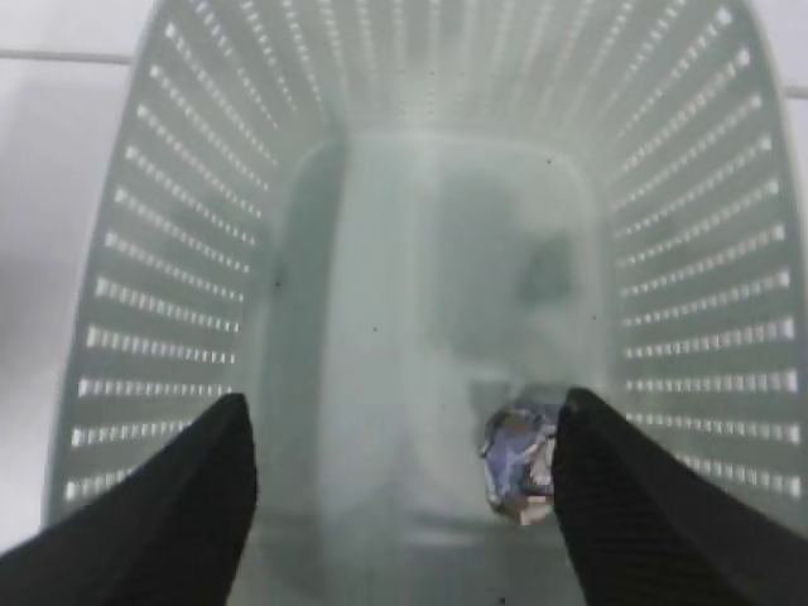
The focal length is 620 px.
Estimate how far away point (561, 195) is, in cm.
23.0
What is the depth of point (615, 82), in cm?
20.1
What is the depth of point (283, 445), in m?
0.214
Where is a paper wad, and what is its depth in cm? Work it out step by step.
Pixel: (522, 463)
Edges: (512, 520), (523, 397)
Size in the image = √((523 - 512)² + (520 - 397)²) = 123 px
Real size ≈ 4.0 cm
Depth = focal length · real size / size in the image = 620 · 4.0 / 123 = 20.2 cm
